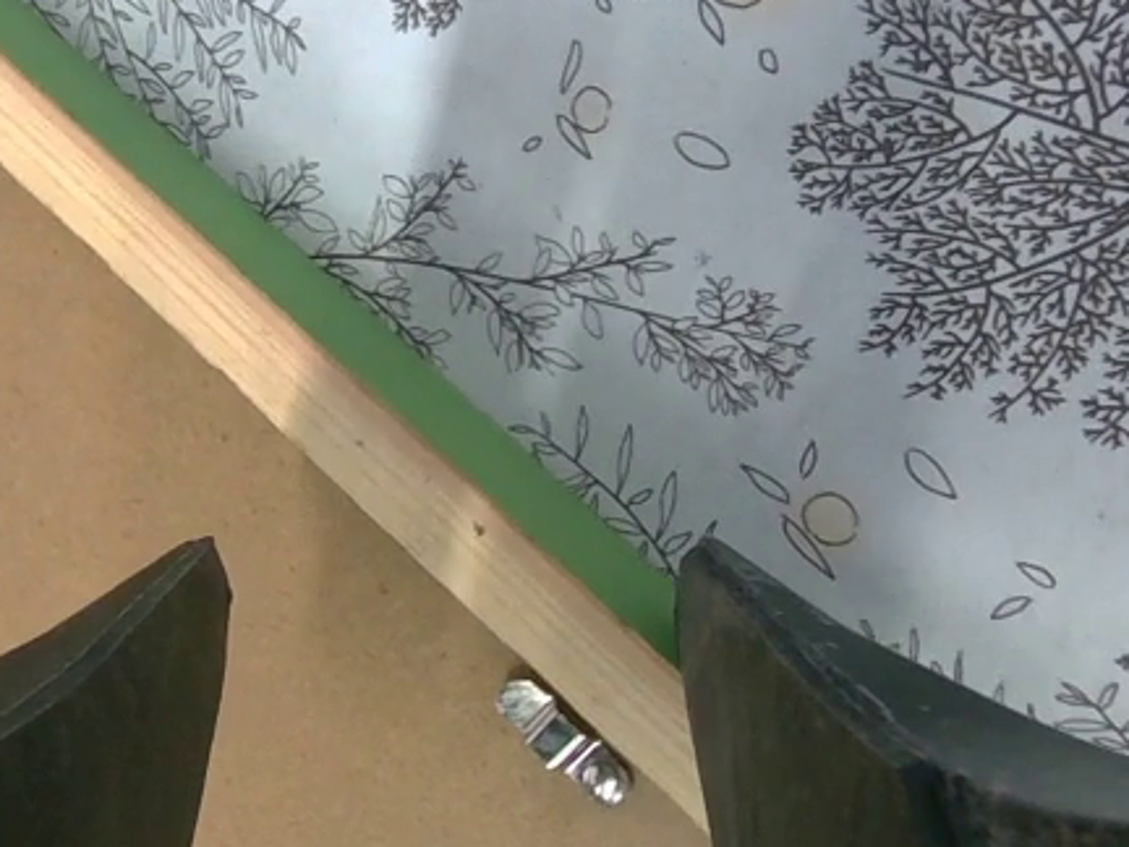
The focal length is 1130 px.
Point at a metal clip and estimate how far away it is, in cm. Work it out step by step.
Location: (563, 738)
Opposite edges: (503, 685), (624, 801)
Size in pixels = √((624 − 503)² + (801 − 685)²) = 168 px
Actual size ≈ 2.5 cm
Distance = focal length × actual size / size in pixels = 1130 × 2.5 / 168 = 16.8 cm
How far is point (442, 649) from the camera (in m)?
0.181
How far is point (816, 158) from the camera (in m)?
0.144
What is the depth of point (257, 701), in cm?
20.0
